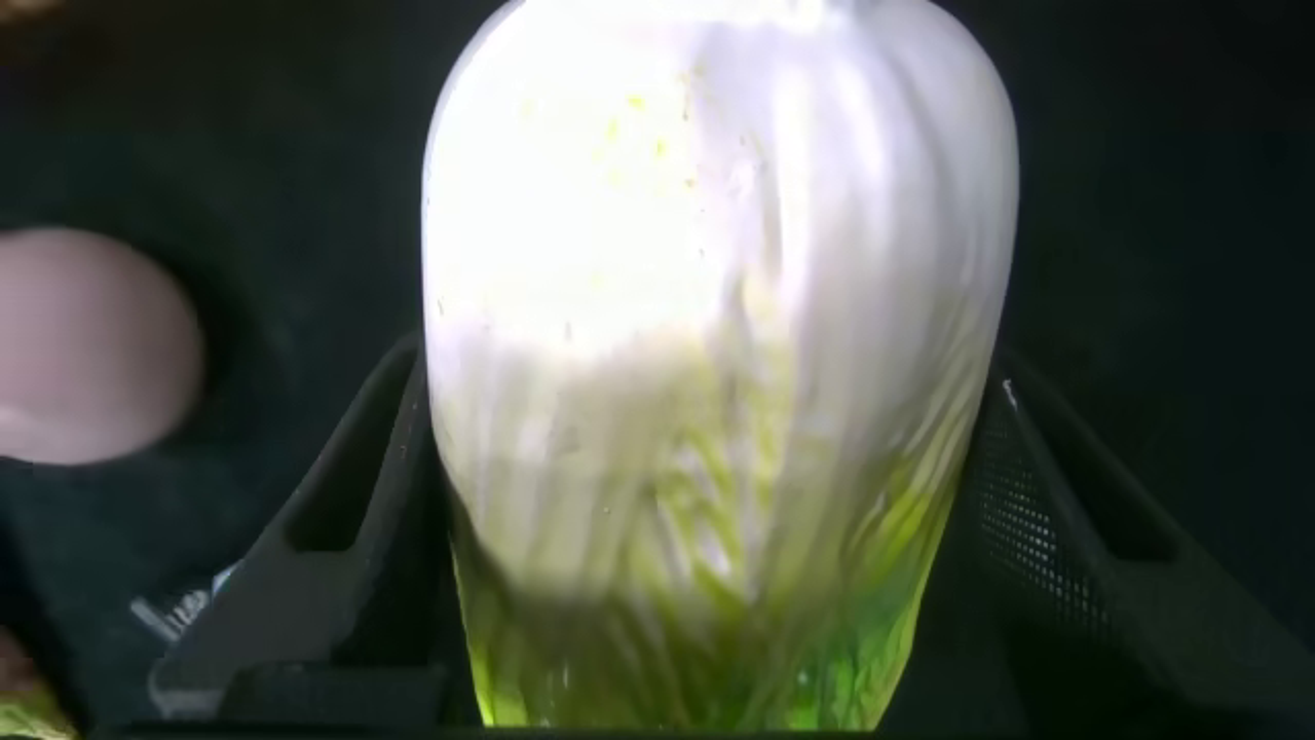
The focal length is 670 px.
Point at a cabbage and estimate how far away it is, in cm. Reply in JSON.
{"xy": [718, 352], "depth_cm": 7.5}
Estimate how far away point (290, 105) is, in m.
0.19
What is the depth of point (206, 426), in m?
0.22
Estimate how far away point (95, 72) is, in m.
0.19
